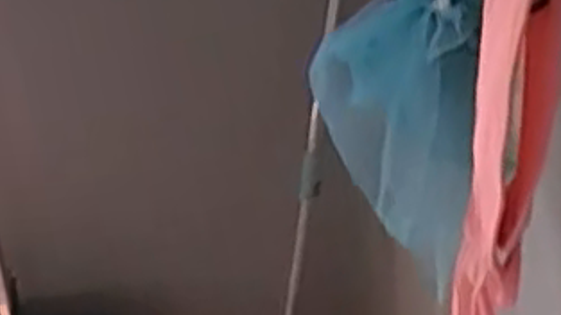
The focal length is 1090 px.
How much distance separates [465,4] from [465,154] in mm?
112

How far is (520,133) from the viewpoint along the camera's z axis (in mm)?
809

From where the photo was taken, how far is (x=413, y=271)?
4.955ft

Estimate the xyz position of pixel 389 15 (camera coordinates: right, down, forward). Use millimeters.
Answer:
(85, -111, 872)

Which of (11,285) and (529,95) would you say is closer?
(529,95)

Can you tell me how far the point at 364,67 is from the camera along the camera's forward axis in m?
0.876

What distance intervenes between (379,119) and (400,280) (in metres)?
0.687

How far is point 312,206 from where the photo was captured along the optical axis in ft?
4.875

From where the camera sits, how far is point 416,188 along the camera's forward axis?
34.05 inches

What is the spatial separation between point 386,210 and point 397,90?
0.096m

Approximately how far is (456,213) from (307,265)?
0.712 meters

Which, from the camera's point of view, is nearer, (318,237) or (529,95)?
(529,95)

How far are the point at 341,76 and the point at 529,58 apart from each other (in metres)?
0.188

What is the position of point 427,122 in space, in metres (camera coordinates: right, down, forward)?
(0.112, -0.026, 0.852)

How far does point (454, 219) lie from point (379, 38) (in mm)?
154

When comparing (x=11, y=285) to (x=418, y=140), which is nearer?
(x=418, y=140)

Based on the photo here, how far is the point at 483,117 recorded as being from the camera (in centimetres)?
81.1

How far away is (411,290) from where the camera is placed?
1544 millimetres

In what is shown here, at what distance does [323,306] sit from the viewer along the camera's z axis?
1602 mm

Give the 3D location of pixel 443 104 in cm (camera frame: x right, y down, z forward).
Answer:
(12.2, -3.9, 83.9)

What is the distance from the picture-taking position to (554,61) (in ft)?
2.527
